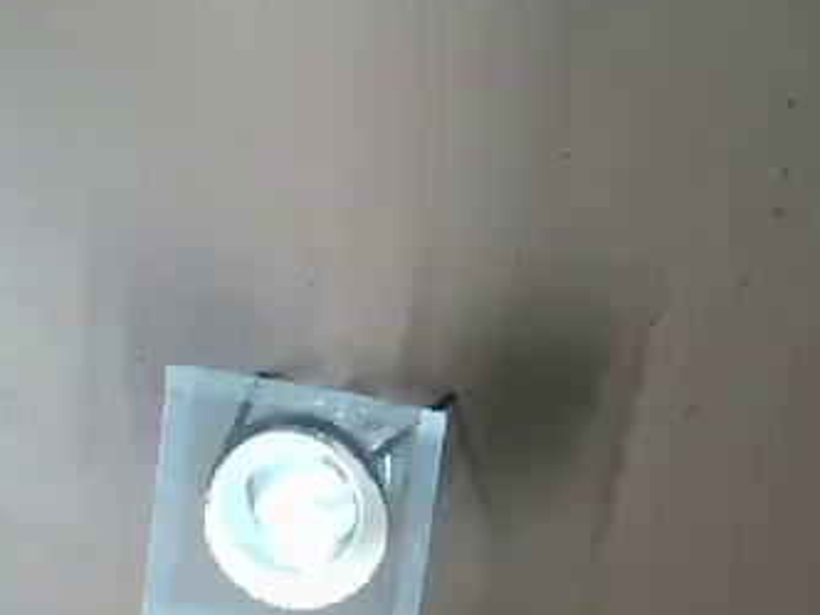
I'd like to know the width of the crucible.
86 mm or so.
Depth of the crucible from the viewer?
About 427 mm from the camera.
